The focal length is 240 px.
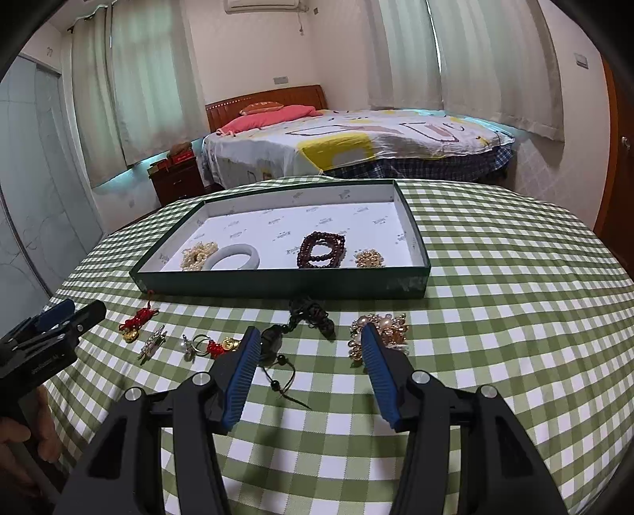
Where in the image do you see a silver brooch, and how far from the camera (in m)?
[153, 347], 0.189 m

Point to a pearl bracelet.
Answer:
(198,254)

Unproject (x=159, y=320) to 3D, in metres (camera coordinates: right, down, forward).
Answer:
(-0.158, 0.052, 0.219)

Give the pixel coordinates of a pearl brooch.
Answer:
(384, 333)

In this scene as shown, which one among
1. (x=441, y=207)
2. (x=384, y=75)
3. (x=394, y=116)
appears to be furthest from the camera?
(x=384, y=75)

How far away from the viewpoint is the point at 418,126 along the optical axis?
2.672ft

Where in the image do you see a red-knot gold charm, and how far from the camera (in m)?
[135, 327], 0.208 m

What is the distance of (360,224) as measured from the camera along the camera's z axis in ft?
0.991

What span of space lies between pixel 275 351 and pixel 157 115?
254.7 centimetres

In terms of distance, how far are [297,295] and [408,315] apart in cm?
9.5

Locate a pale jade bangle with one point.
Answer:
[234,258]

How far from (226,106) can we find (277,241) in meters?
2.452

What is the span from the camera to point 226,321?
20.6 cm

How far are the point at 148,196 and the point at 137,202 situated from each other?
0.140 m

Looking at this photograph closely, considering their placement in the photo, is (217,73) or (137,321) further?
(217,73)

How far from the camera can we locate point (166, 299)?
24.4 cm

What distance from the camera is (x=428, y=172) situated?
28.91 inches

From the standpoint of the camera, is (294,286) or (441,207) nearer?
(294,286)

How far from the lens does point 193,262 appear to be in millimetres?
282

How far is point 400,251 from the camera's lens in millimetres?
244

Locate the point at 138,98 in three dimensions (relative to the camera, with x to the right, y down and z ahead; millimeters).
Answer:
(-1601, -1631, 1395)

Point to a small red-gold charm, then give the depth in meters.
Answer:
(222,346), 0.178 meters

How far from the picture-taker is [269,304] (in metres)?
0.216
